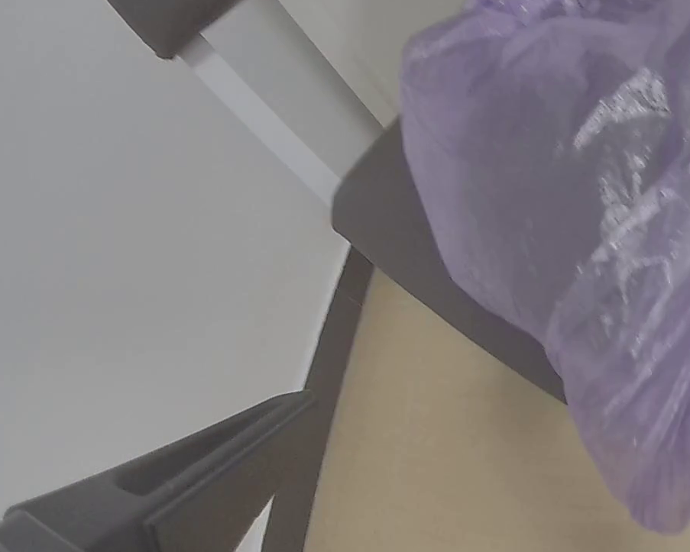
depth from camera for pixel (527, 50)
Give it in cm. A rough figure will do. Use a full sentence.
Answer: The depth of pixel (527, 50) is 12 cm.
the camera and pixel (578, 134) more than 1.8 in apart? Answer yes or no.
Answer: Yes.
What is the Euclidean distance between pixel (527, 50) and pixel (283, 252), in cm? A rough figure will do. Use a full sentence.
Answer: Pixel (527, 50) and pixel (283, 252) are 77 cm apart.
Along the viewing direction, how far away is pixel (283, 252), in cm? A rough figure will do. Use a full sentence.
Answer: Pixel (283, 252) has a depth from the camera of 86 cm.
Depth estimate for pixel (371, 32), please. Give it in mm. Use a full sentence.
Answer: Pixel (371, 32) lies at roughly 602 mm from the camera.
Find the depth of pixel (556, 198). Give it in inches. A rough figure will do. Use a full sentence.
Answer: Measured from the camera, pixel (556, 198) is 4 in away.
